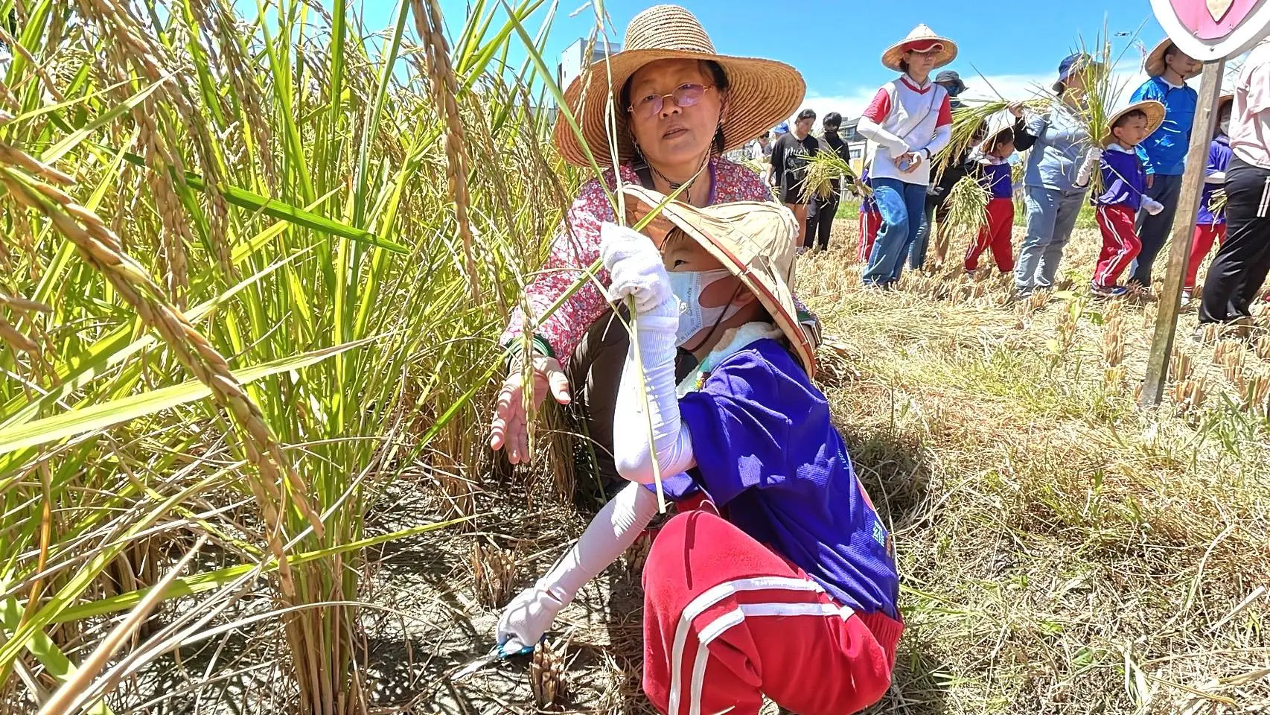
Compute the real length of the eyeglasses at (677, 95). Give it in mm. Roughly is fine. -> 135mm.
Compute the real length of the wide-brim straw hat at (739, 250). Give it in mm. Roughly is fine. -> 326mm.
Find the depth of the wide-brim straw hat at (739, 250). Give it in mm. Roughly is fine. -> 1016mm.
